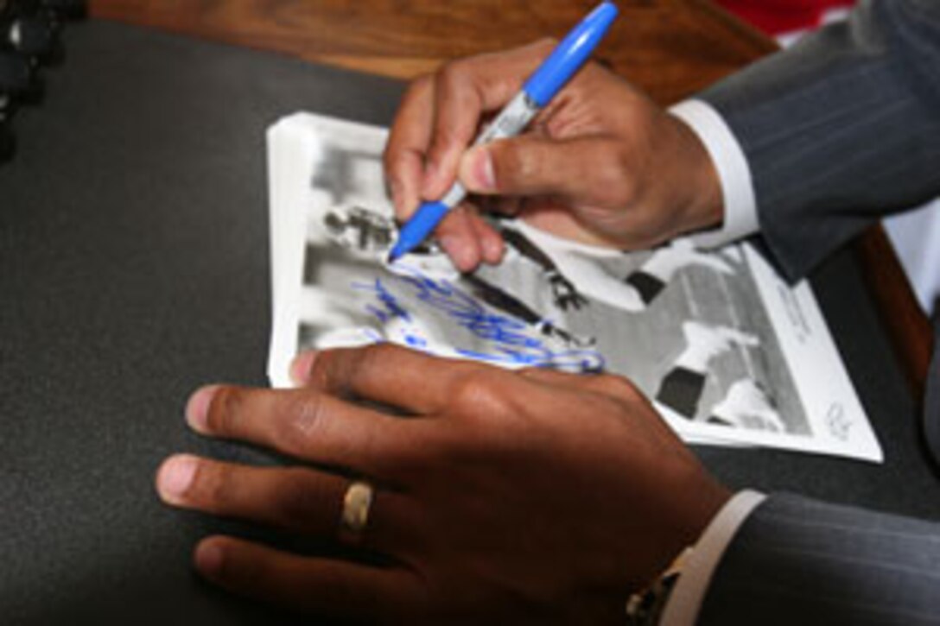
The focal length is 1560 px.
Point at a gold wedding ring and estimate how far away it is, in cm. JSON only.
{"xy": [356, 508], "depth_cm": 51.7}
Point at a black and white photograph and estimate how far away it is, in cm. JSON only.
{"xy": [555, 306], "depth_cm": 64.2}
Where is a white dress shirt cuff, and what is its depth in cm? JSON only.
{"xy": [726, 173], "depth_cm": 72.8}
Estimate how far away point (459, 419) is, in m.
0.537
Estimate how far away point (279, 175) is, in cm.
67.2
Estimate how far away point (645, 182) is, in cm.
69.5
